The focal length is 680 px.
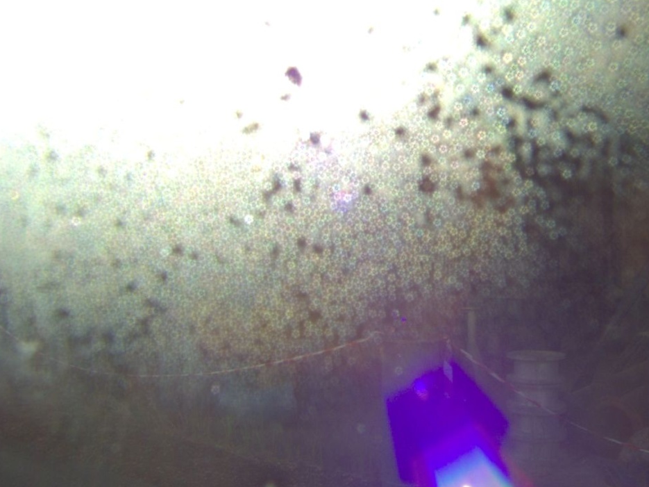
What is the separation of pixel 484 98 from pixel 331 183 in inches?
412

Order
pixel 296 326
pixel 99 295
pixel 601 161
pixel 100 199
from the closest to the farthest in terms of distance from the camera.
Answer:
pixel 296 326, pixel 99 295, pixel 100 199, pixel 601 161

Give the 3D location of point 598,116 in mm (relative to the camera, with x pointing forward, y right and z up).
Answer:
(14218, 5870, 2617)

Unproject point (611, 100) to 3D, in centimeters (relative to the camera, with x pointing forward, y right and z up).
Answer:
(1324, 573, 274)

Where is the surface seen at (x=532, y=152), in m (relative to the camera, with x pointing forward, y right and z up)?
(17.50, 5.45, 2.29)

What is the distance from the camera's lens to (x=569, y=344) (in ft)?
35.2

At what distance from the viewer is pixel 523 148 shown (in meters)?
17.3

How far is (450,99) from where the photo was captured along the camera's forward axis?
14094 mm

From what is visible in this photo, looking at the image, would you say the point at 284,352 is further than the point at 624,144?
No

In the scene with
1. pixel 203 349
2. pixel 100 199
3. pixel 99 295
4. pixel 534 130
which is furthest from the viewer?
pixel 534 130

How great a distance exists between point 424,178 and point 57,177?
9095 mm

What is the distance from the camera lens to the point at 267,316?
24.2 feet

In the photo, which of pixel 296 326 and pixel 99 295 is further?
pixel 99 295

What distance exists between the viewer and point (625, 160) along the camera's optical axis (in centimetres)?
1721

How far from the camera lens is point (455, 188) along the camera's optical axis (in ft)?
67.6

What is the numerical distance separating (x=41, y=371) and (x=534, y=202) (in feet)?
48.5

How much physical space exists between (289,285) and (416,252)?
6367 millimetres

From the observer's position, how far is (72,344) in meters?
7.75

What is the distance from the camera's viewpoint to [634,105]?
525 inches

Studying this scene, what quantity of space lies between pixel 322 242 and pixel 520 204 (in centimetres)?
678

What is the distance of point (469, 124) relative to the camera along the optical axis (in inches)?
616

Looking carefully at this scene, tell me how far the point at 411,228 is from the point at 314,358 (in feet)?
38.0

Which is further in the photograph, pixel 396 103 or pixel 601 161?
pixel 601 161
